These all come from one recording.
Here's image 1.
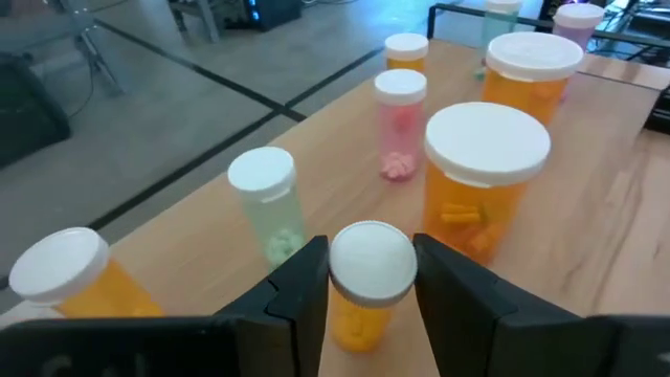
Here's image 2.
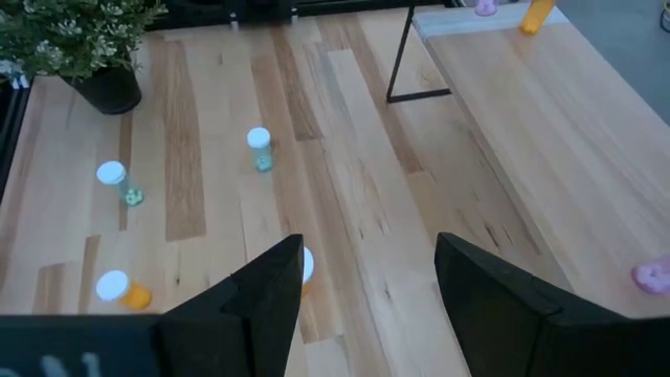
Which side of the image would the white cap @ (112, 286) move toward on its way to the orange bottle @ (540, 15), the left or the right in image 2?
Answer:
Right.
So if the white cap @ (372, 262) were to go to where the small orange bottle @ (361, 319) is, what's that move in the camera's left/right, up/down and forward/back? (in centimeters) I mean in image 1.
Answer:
Left: 0.2cm / down: 2.5cm / forward: 1.9cm.
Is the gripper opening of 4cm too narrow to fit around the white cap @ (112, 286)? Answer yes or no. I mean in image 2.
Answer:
No.
